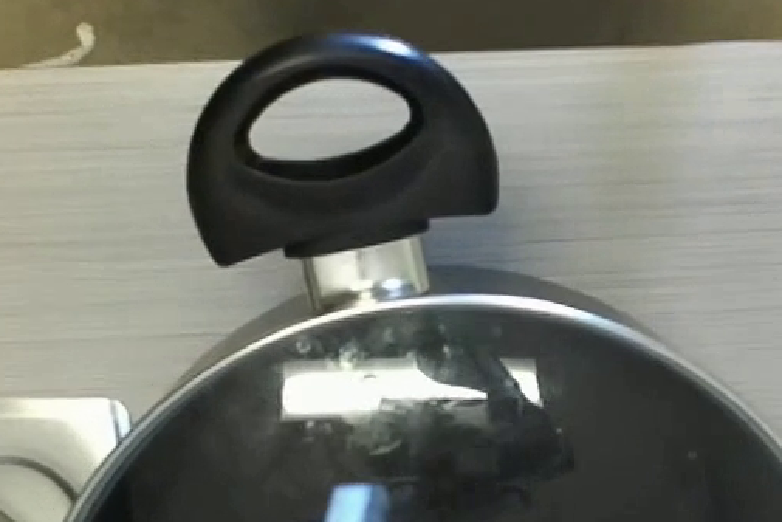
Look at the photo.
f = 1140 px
Question: In the real world, how wide is the black knob?
Answer: ~5.5 cm.

Question: Need the black knob's length.
Answer: ~7.7 cm.

